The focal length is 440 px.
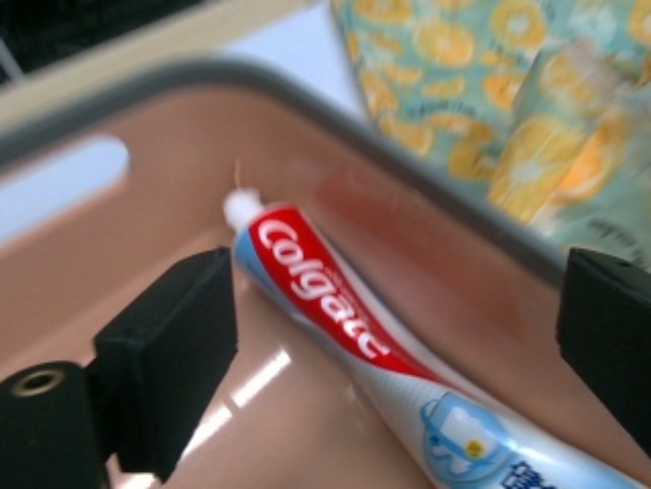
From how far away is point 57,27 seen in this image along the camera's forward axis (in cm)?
158.3

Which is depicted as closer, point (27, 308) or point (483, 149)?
point (27, 308)

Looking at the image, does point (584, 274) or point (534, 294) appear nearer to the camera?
point (584, 274)

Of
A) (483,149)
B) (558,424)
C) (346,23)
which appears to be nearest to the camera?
(558,424)

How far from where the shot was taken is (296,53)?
33.7 centimetres

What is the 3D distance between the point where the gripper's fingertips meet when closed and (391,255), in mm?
56

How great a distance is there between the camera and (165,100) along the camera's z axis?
17.1 cm

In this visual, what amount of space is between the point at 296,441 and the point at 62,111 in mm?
145

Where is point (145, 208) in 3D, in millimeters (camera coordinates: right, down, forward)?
(-76, -15, 193)

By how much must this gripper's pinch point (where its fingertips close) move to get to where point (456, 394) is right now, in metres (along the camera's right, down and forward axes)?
(0.025, 0.041, 0.028)

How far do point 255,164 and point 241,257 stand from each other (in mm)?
44

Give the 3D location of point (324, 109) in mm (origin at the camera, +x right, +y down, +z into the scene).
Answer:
(0, -47, 154)

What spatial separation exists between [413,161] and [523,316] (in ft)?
0.194

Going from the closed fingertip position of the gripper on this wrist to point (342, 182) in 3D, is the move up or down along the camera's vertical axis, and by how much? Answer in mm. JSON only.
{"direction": "up", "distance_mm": 31}

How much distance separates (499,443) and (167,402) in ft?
0.348

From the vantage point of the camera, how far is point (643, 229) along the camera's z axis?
0.486 ft

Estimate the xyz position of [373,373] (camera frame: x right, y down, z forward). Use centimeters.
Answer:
(1.6, 4.3, 14.8)

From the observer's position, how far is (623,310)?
0.239 feet

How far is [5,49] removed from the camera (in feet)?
4.598

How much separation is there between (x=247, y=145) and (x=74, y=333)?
0.111 meters

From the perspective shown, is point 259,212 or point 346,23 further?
point 346,23

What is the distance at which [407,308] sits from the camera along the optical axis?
179 millimetres

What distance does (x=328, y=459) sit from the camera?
170mm

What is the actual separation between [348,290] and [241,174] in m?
0.079

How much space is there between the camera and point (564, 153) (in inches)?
6.22

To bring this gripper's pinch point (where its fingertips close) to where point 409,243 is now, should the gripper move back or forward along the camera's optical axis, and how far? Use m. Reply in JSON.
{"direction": "forward", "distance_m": 0.044}

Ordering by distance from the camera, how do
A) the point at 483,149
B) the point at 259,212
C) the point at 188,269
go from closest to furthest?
the point at 188,269, the point at 259,212, the point at 483,149
